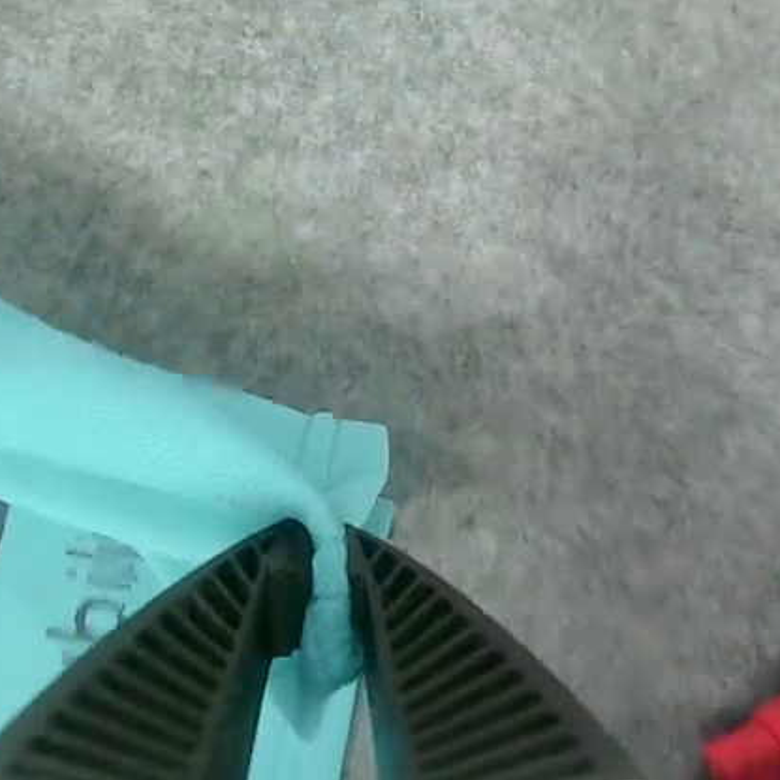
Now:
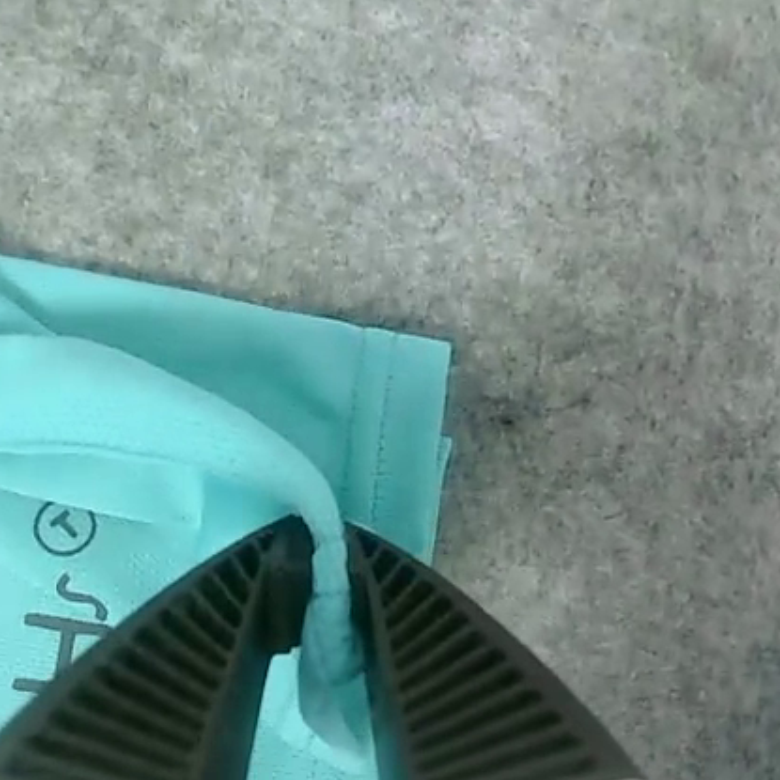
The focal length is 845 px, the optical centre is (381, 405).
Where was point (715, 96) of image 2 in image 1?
[571, 280]
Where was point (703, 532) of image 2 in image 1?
[571, 622]
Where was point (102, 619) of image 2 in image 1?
hidden
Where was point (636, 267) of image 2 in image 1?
[513, 412]
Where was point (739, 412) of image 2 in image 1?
[597, 524]
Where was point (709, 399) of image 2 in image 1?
[573, 514]
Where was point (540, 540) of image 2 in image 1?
hidden
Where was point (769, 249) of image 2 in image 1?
[617, 396]
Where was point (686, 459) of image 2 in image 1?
[556, 563]
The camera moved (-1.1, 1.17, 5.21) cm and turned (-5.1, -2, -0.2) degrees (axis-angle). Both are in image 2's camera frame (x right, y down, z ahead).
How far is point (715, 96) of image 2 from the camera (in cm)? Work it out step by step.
Match in image 1: (571, 280)
Lens distortion: small
Without the rotation = (571, 280) rotated by (5.1, 2, 0.2) degrees = (606, 201)
Parallax in x = 606 - 715 = -109 px
Pixels from centre = 606 - 381 = 225 px
Depth = (focal length * move right - pixels from centre * move ahead) / parallax = (845 * (-1.1) - 225 * 5.21) / (-109) = (-929.5 - 1172.25) / (-109) = -2101.75 / (-109) = 19.3 cm
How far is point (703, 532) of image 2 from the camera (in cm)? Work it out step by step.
Match in image 1: (571, 622)
Lens distortion: small
Without the rotation = (571, 622) rotated by (5.1, 2, 0.2) degrees = (598, 546)
Parallax in x = 598 - 703 = -105 px
Pixels from centre = 598 - 381 = 217 px
Depth = (focal length * move right - pixels from centre * move ahead) / parallax = (845 * (-1.1) - 217 * 5.21) / (-105) = (-929.5 - 1130.57) / (-105) = -2060.07 / (-105) = 19.6 cm
